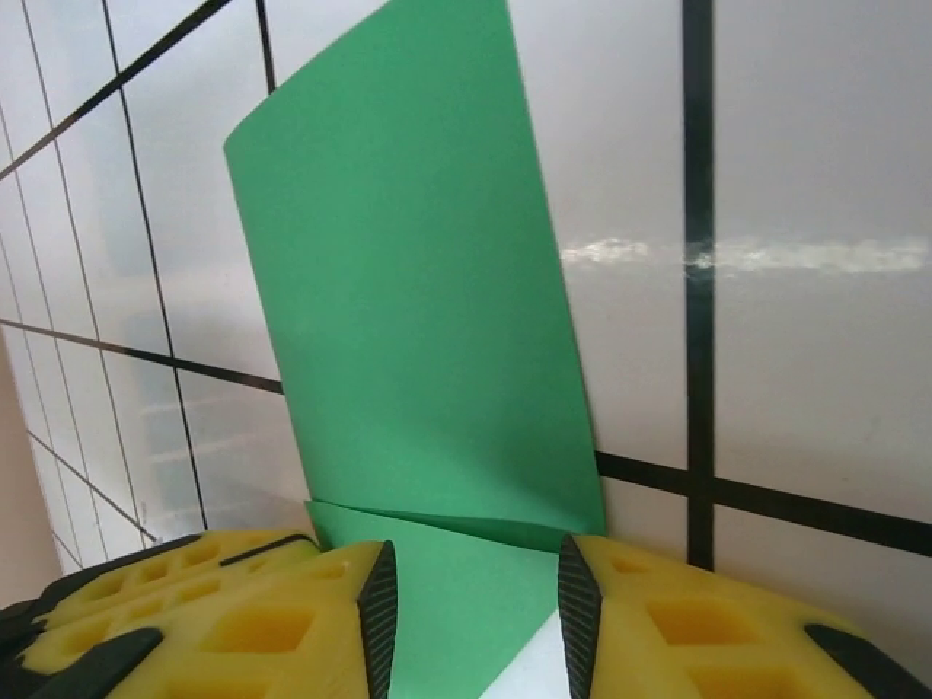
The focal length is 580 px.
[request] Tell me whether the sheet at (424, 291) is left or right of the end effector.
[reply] left
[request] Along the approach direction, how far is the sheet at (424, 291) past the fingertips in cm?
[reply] around 3.8 centimeters
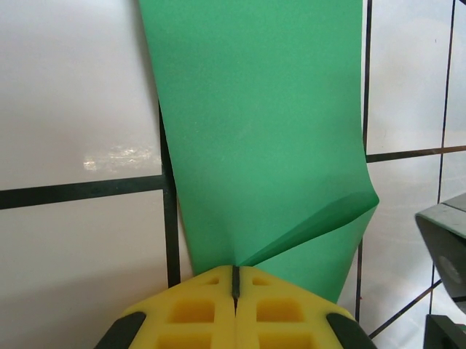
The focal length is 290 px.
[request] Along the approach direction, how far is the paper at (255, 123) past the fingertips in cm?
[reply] around 2.5 centimeters
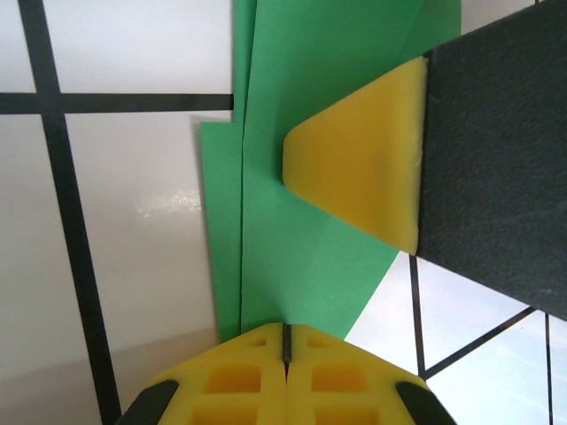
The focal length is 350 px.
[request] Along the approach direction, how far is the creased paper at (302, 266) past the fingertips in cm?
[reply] around 1.3 centimeters
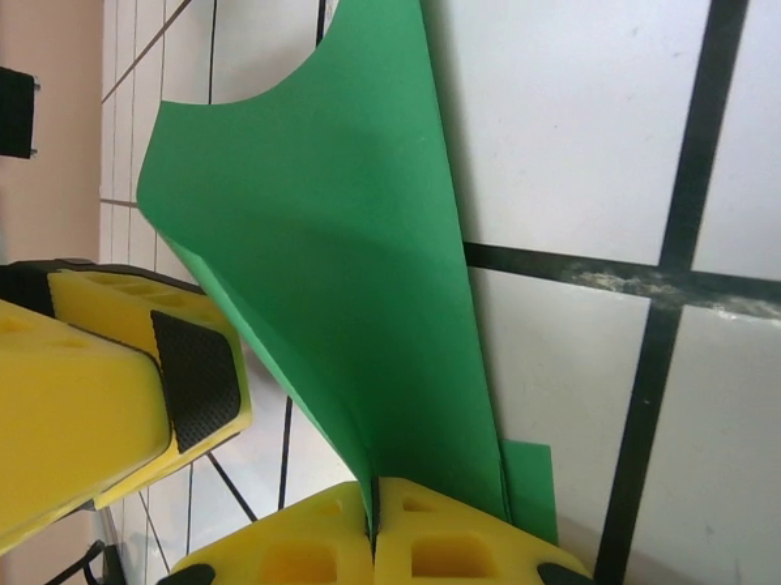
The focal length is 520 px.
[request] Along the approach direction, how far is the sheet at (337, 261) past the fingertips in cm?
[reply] around 3.5 centimeters
